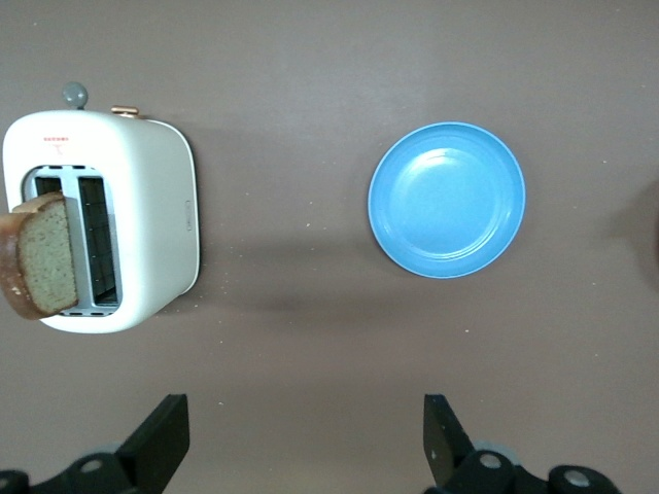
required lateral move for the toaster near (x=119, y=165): left
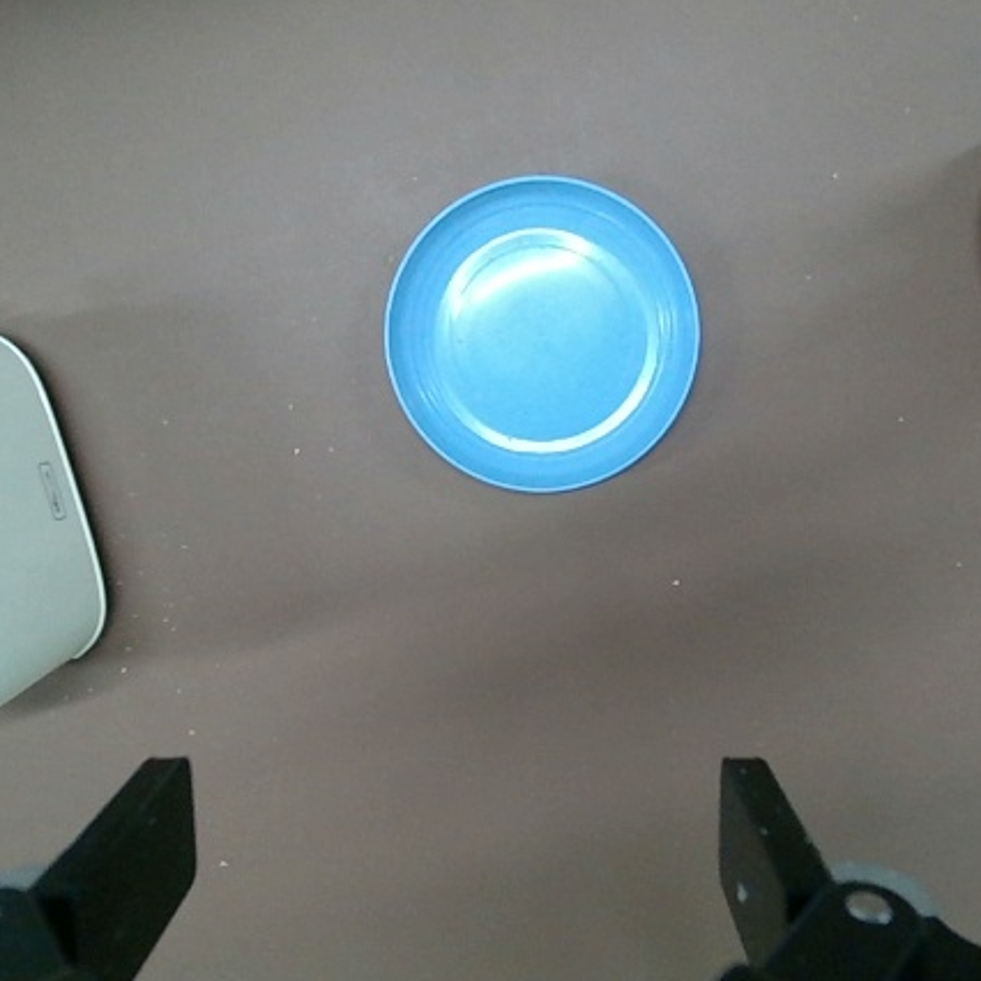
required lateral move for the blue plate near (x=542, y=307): right
